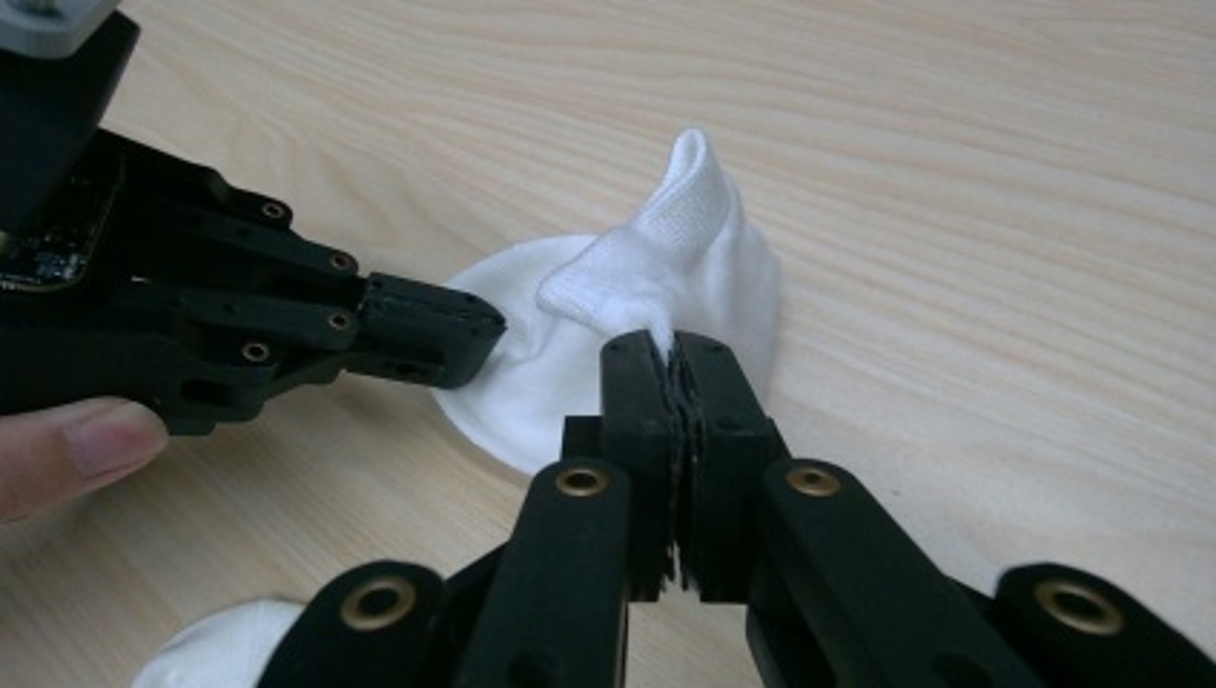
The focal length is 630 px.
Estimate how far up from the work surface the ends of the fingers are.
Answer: Around 2.7 in.
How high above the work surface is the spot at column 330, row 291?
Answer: Around 1.9 in.
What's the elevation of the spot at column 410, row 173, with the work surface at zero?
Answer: Around 0.0 in.
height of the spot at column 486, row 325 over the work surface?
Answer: Around 1.0 in.
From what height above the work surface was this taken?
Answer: Around 6.7 in.
